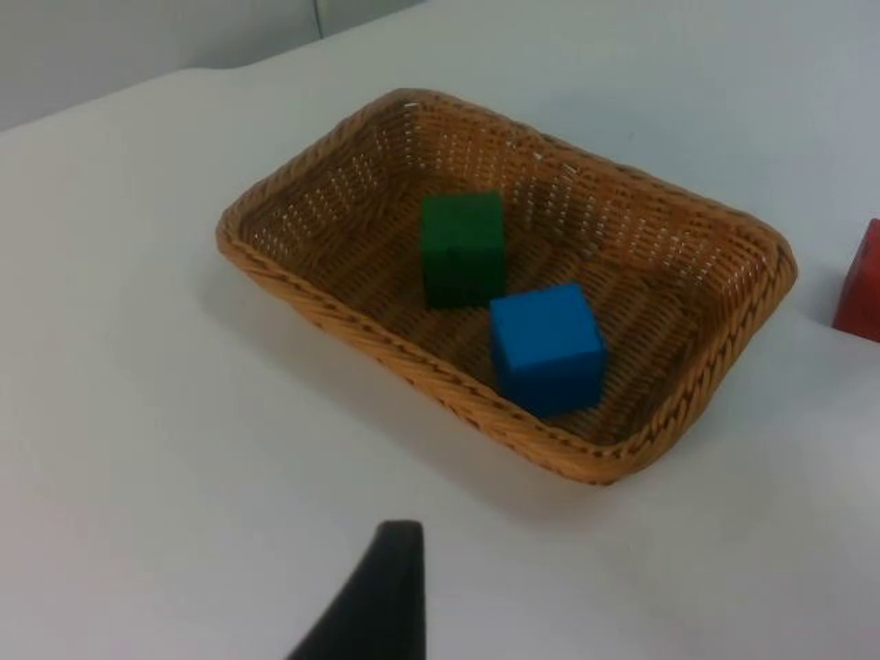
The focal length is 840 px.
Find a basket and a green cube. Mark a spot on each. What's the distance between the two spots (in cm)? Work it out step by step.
Basket: at (360, 327), depth: about 44.5 cm
Green cube: at (462, 249), depth: about 48.1 cm
Gap across the image: about 7.1 cm
Depth gap = 48.1 - 44.5 = 3.6 cm
Total distance = sqrt(gap across the image^2 + depth gap^2) = sqrt(7.1^2 + 3.6^2) = 8.0 cm
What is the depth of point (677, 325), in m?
0.50
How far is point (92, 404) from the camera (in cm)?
50.1
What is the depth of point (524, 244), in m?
0.56
